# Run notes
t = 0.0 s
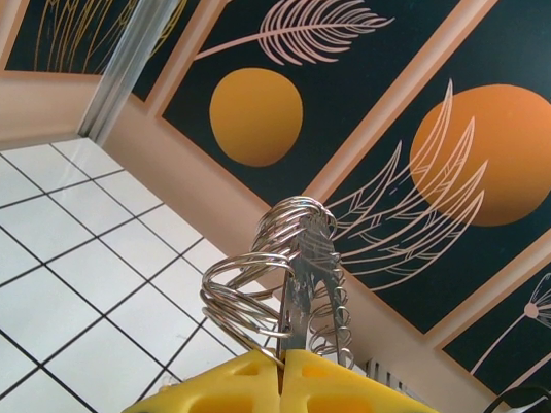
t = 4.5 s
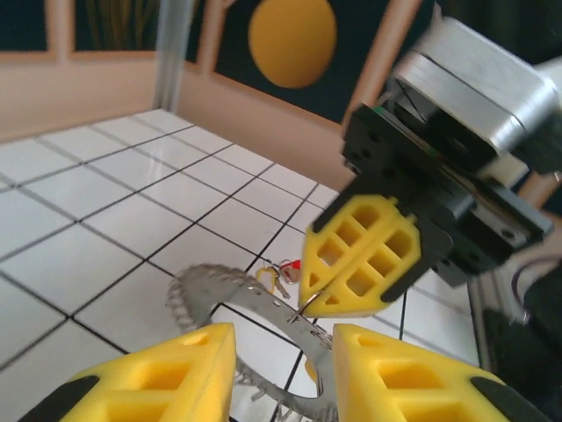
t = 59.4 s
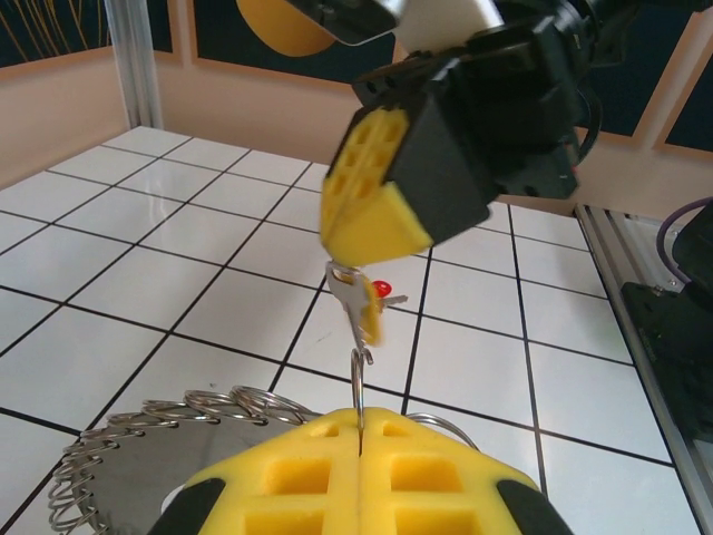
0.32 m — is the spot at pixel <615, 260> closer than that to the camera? No.
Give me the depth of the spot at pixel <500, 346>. Approximately 0.400 m.
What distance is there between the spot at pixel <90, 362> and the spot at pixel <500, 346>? Approximately 0.339 m.
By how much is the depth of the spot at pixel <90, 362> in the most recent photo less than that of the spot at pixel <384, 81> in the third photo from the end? 0.343 m.
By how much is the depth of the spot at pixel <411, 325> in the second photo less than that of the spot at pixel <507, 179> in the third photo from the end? 0.223 m.
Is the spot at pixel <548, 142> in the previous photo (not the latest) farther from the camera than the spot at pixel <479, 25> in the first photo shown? No.
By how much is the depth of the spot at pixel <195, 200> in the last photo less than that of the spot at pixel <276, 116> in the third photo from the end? 0.195 m.
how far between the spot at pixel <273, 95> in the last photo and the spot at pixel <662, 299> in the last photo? Approximately 0.601 m.
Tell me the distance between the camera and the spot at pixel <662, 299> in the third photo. Approximately 0.476 m.
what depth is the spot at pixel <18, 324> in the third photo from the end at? Approximately 0.425 m.
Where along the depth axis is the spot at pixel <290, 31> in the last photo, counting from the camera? Approximately 0.643 m.
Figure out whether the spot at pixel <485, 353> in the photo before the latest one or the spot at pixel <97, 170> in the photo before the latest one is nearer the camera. The spot at pixel <485, 353> in the photo before the latest one.
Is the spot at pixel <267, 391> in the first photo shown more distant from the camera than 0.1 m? No.
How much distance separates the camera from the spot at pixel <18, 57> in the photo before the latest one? Approximately 0.498 m.
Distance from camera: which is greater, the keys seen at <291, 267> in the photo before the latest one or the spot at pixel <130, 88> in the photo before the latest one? The spot at pixel <130, 88> in the photo before the latest one.
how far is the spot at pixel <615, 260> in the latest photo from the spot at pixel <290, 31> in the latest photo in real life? Approximately 0.548 m.
